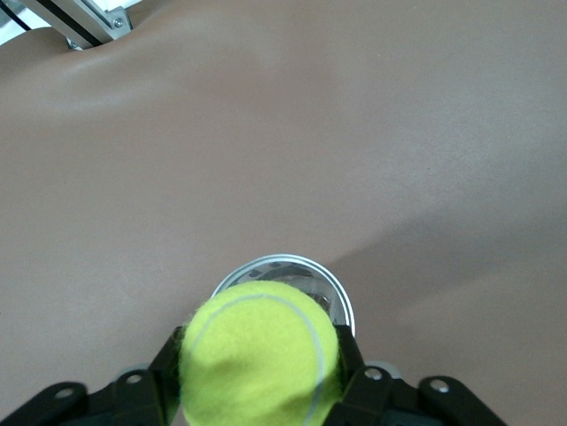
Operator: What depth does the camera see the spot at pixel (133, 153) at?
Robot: 39.7 centimeters.
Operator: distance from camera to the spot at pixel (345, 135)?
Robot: 37.3 centimeters.
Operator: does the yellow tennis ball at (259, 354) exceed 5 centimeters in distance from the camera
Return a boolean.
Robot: True
